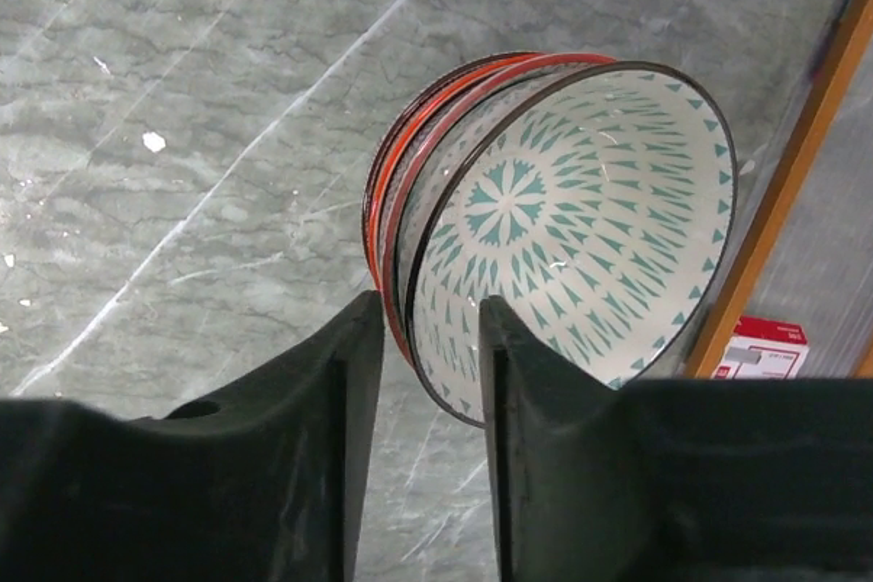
side-to-side offset of the patterned bowl at pixel column 585, row 211 from fingertips
(in mm)

51 mm right.

Depth estimate for the patterned bowl at pixel column 585, row 211, please. (in mm)

209 mm.

